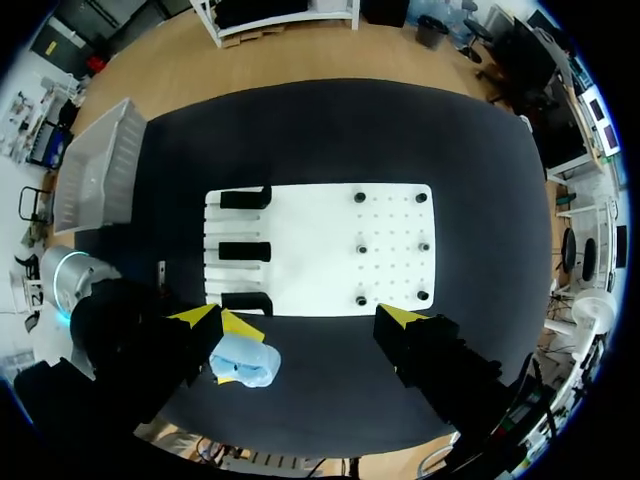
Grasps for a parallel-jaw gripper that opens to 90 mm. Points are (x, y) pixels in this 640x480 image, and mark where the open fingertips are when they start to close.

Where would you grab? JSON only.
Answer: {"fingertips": [[249, 219], [250, 184]]}

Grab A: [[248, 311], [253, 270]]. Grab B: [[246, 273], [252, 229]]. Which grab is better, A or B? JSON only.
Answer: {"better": "B", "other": "misses"}

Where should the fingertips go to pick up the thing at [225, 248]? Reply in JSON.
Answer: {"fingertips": [[249, 234], [249, 268]]}

